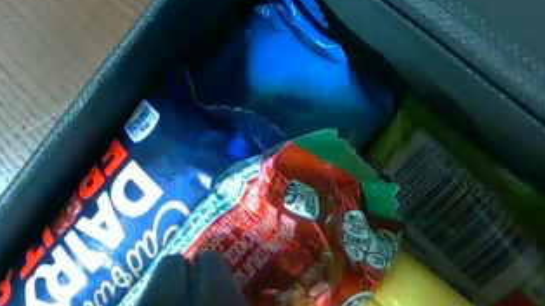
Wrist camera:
> Estimate the camera's range to the spot at x=325, y=145.
93 millimeters
> Please tell me the depth of the spot at x=479, y=272 as seen from the camera.
142 millimeters
> Next, the distance between the spot at x=464, y=284 and the spot at x=325, y=145.
69 millimeters
> Could you estimate how far the spot at x=82, y=82 is from the camera?
174 millimeters
> Distance, the spot at x=82, y=82 to the spot at x=479, y=272?
123 millimeters
